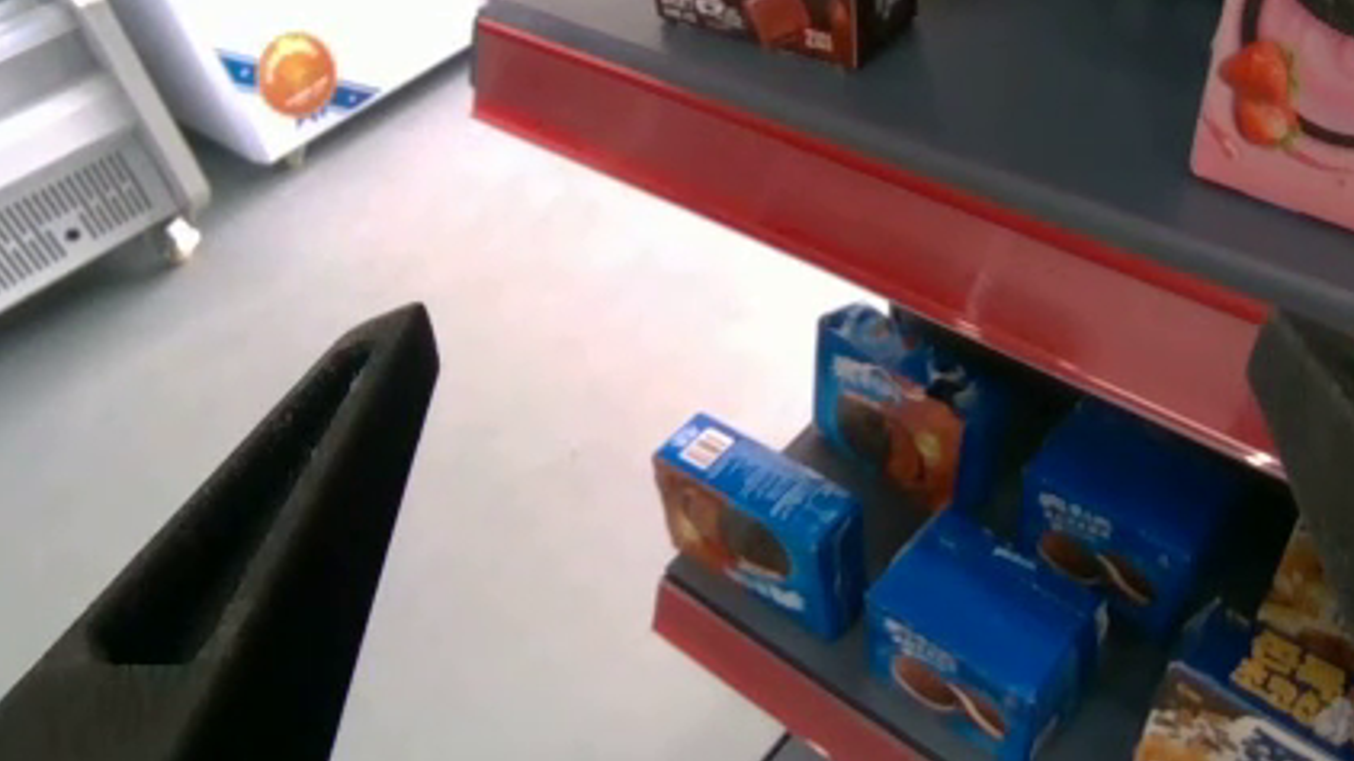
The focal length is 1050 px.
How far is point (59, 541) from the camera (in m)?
1.437
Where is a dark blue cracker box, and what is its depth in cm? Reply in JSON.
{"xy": [765, 521], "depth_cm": 62.7}
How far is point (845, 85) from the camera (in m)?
0.361
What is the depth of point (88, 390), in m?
1.633
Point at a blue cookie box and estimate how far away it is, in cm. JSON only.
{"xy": [1134, 489], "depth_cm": 62.1}
